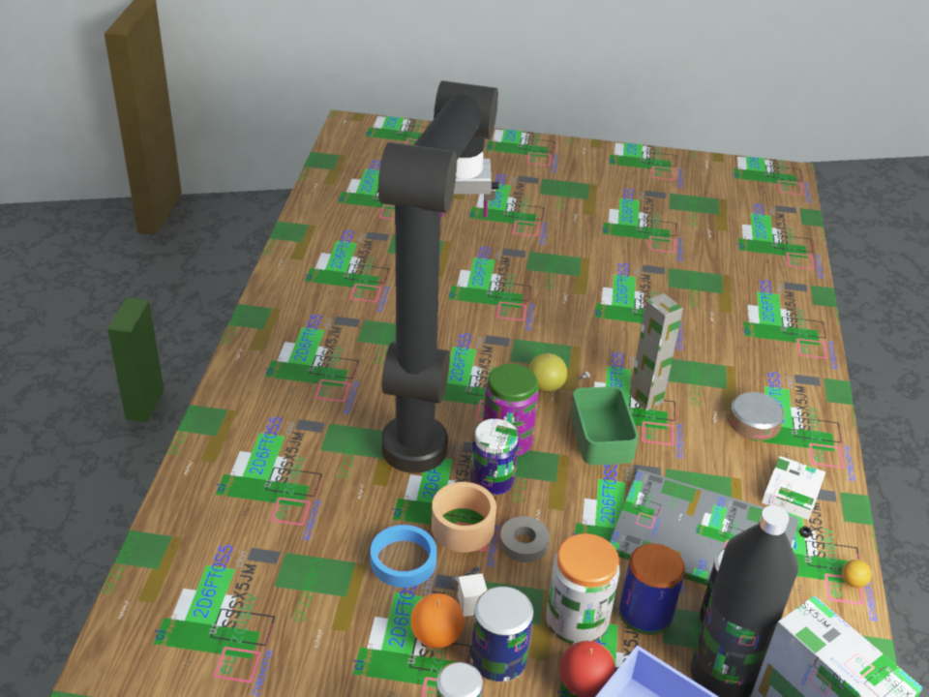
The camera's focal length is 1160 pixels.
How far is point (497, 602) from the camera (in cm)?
146.2
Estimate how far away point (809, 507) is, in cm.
172.4
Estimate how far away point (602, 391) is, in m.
1.878
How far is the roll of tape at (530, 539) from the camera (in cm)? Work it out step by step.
True span ≈ 6.9 cm
Endpoints: (500, 537), (548, 541)
Span in the image = √((548 − 500)² + (541 − 537)²) = 48 px
Depth = focal length × true span / span in the image = 1160 × 6.9 / 48 = 166.8 cm
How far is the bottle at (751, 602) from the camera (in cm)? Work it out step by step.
True span ≈ 8.6 cm
Endpoints: (712, 588), (782, 614)
Span in the image = √((782 − 712)² + (614 − 588)²) = 75 px
Depth = focal length × true span / span in the image = 1160 × 8.6 / 75 = 133.0 cm
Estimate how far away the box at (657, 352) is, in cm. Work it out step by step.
True span ≈ 5.5 cm
Endpoints: (638, 348), (672, 355)
Span in the image = √((672 − 638)² + (355 − 348)²) = 35 px
Depth = focal length × true span / span in the image = 1160 × 5.5 / 35 = 182.3 cm
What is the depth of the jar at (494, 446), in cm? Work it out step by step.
True span ≈ 11.4 cm
Endpoints: (491, 494), (497, 419)
Span in the image = √((497 − 491)² + (494 − 419)²) = 75 px
Depth = focal length × true span / span in the image = 1160 × 11.4 / 75 = 176.3 cm
